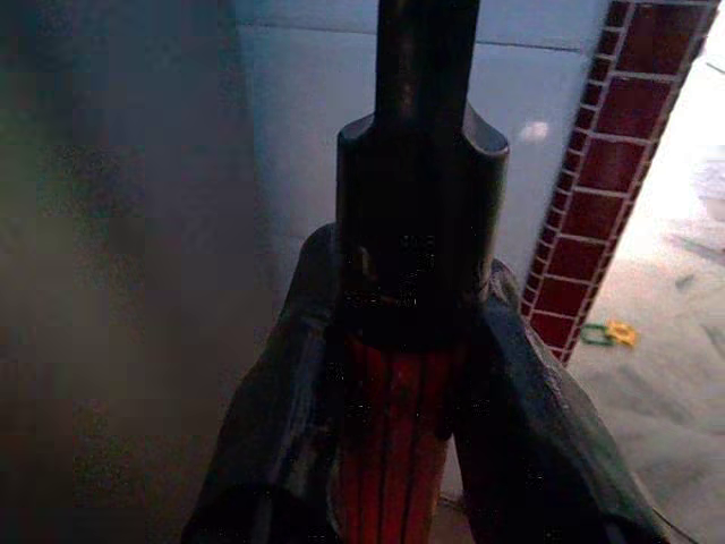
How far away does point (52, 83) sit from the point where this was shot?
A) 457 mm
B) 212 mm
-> B
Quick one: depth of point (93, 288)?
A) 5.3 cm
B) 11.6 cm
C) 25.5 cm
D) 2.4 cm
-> C
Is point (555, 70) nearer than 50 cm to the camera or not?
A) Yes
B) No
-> A
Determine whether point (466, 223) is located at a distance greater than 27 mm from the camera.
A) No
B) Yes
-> B
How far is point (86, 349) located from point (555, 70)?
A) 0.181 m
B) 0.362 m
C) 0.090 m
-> B
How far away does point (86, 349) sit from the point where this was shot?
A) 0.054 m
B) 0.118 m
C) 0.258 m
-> C
